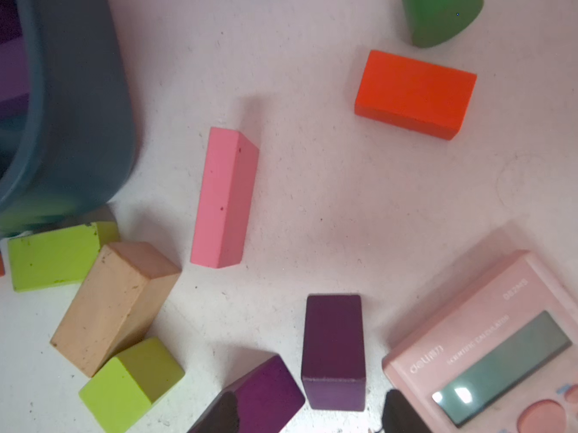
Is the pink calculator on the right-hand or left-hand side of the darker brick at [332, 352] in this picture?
Right.

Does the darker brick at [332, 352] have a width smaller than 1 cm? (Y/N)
N.

